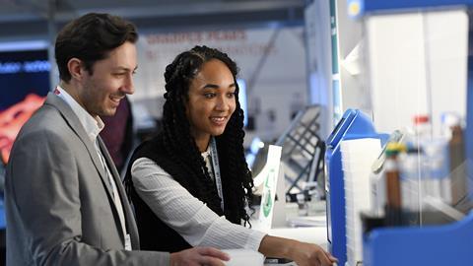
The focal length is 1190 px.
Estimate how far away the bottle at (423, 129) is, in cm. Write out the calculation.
Edges: (419, 114), (423, 147)
True size ≈ 5.7 cm
Apparent size = √((423 − 419)² + (147 − 114)²) = 33 px
Distance from the camera = focal length × true size ÷ apparent size = 1190 × 5.7 ÷ 33 = 205.5 cm
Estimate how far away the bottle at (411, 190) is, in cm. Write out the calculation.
Edges: (408, 145), (411, 226)
True size ≈ 13.9 cm
Apparent size = √((411 − 408)² + (226 − 145)²) = 81 px
Distance from the camera = focal length × true size ÷ apparent size = 1190 × 13.9 ÷ 81 = 204.2 cm
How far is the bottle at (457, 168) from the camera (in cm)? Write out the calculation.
Edges: (455, 124), (459, 201)
True size ≈ 14.2 cm
Apparent size = √((459 − 455)² + (201 − 124)²) = 77 px
Distance from the camera = focal length × true size ÷ apparent size = 1190 × 14.2 ÷ 77 = 219.5 cm
